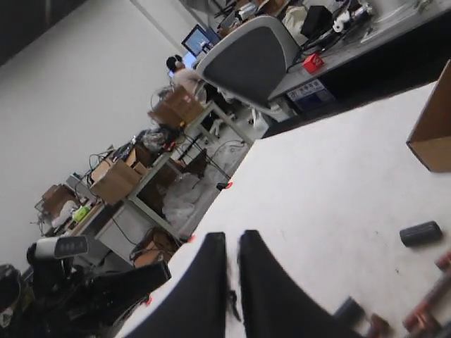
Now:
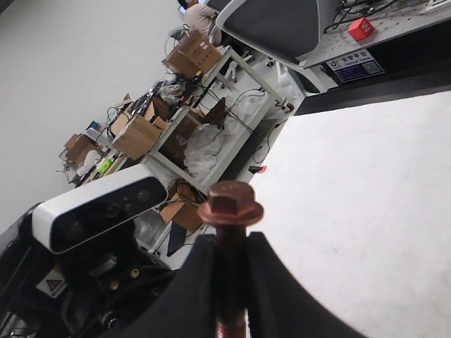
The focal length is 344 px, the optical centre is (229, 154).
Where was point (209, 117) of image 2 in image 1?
[191, 167]
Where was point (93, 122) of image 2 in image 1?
[74, 173]
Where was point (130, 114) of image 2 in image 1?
[112, 161]
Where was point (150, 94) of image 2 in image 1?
[133, 141]
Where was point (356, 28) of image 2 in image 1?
[309, 62]
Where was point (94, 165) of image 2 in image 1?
[70, 216]
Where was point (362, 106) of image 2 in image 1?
[313, 123]
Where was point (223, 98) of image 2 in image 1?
[205, 149]
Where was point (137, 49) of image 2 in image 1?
[124, 104]
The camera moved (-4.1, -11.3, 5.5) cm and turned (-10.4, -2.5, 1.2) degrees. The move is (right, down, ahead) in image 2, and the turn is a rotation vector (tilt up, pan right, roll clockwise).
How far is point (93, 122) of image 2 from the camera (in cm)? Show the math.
Same point in image 1: (74, 173)
Lens distortion: small
Without the rotation = (74, 173) rotated by (10.4, 2.5, -1.2) degrees = (91, 114)
Parallax in y = 114 − 122 = -8 px, too small to triangulate
Depth by eye ≈ 351.7 cm
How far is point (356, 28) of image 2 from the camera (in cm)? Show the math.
Same point in image 1: (309, 62)
Lens distortion: small
Without the rotation = (309, 62) rotated by (10.4, 2.5, -1.2) degrees = (328, -13)
Parallax in y = -13 − 28 = -41 px
Pixels from centre = -13 − 154 = -167 px
Depth = (focal length × move down − pixels from centre × move ahead) / parallax = (344 × (-11.3) − (-167) × 5.5) / (-41) = (-3887.2 − (-918.5)) / (-41) = -2968.7 / (-41) = 72.4 cm
